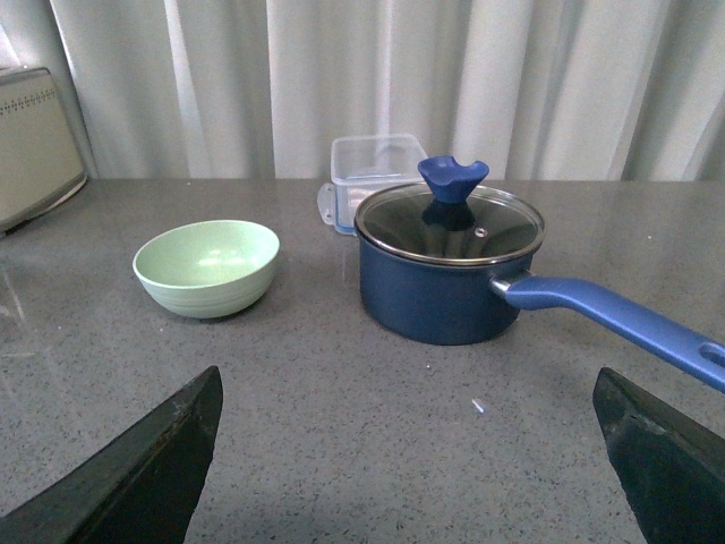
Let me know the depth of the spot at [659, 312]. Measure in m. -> 0.445 m or so.
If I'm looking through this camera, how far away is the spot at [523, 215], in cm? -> I'd say 41.8 cm.
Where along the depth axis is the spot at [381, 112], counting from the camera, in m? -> Somewhere near 0.721 m.
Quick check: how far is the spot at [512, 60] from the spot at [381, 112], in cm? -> Best guess: 20.9 cm.
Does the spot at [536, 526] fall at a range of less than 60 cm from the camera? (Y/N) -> Y
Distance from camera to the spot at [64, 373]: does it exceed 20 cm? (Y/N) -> Y
